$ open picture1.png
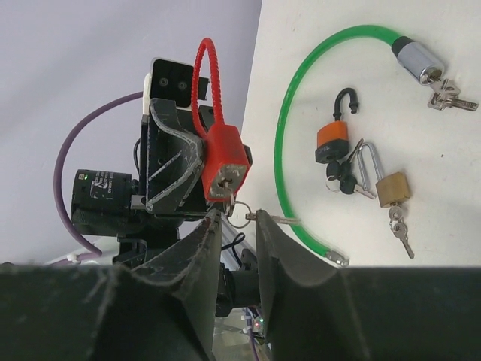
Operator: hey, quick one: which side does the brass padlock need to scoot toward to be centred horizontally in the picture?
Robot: left
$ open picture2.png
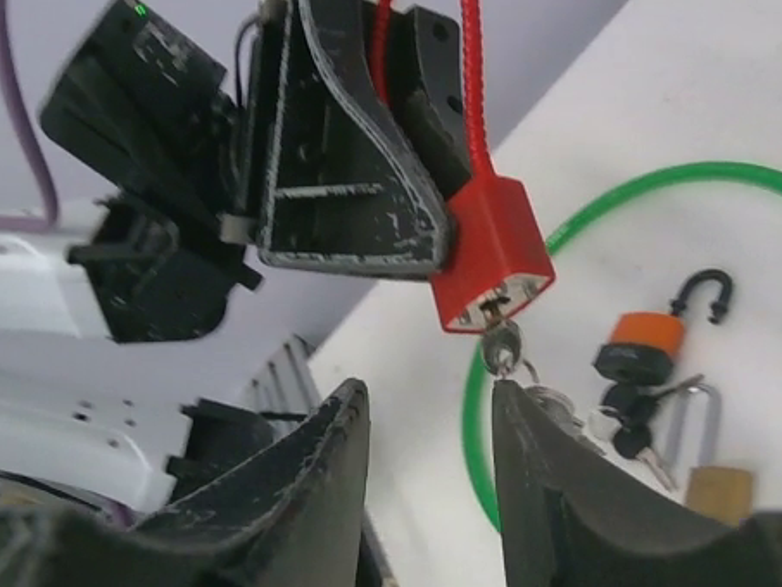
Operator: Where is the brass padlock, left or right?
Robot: right
